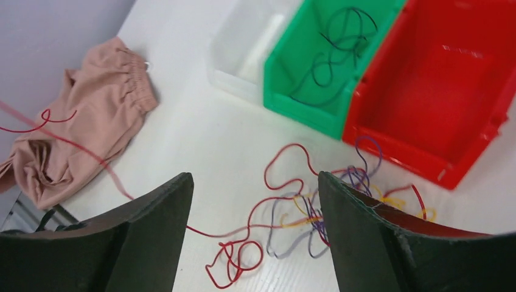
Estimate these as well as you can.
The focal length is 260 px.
Input: Looking at this frame, how far are the fingertips from the green plastic bin @ (x=323, y=52), in mm? No need to be exact. Leave out the unit.
Output: 301
